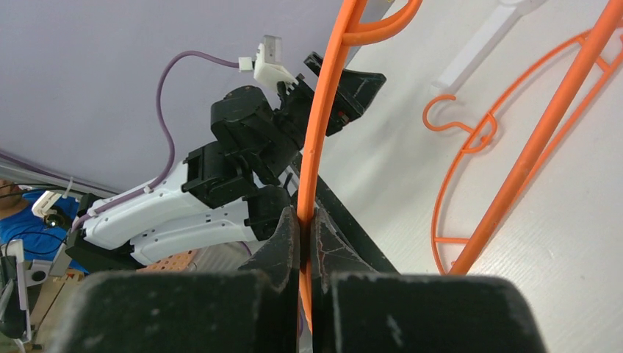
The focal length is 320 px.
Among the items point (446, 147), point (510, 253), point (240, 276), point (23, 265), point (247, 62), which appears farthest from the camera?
point (23, 265)

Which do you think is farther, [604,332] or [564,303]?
[564,303]

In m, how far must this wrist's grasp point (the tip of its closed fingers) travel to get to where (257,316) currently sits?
0.114

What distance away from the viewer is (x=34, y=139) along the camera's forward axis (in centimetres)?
61.1

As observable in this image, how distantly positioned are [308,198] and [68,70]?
65.9 centimetres

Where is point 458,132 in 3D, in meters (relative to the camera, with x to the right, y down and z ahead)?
(0.223, -0.067, 0.474)

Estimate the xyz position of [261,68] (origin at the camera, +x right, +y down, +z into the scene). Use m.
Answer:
(-0.063, -0.141, 0.410)

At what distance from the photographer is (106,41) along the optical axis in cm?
57.3

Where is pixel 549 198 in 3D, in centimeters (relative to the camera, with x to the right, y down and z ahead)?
(27.8, 2.5, 36.6)

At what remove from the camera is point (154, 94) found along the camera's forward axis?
2.158ft

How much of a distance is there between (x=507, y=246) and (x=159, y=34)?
0.673 metres

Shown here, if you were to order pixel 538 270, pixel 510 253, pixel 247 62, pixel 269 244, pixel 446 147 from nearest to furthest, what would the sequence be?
pixel 269 244 < pixel 538 270 < pixel 510 253 < pixel 247 62 < pixel 446 147

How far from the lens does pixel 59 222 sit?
25.81 inches

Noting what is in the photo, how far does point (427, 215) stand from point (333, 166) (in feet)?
0.742

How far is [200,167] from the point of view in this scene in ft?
1.362

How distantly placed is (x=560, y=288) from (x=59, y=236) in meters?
0.909

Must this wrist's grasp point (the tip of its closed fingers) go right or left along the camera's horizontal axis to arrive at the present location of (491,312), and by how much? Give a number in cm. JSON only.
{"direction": "right", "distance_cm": 2.0}

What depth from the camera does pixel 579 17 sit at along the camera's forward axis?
1.343 ft

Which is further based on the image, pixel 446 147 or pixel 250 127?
pixel 446 147

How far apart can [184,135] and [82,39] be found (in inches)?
10.11

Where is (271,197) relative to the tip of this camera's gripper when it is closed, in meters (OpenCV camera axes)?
(-0.062, 0.016, 0.375)

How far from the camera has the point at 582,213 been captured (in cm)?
34.1

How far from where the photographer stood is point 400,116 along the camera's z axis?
56.1 centimetres

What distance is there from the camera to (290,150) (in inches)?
16.24

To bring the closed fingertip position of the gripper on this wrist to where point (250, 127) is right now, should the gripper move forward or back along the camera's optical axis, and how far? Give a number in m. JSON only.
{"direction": "forward", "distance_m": 0.207}

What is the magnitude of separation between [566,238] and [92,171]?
0.836 metres

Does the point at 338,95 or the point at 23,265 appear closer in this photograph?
the point at 338,95
